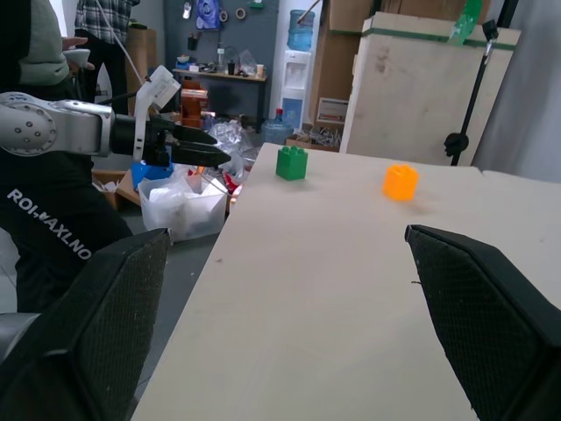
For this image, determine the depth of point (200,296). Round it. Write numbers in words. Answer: twenty-seven centimetres
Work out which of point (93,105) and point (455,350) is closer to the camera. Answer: point (455,350)
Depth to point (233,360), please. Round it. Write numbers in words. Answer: twenty-two centimetres
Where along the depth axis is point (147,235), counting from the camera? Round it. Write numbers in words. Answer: nine centimetres
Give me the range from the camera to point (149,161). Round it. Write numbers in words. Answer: forty-two centimetres
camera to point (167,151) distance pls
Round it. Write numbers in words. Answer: forty-two centimetres
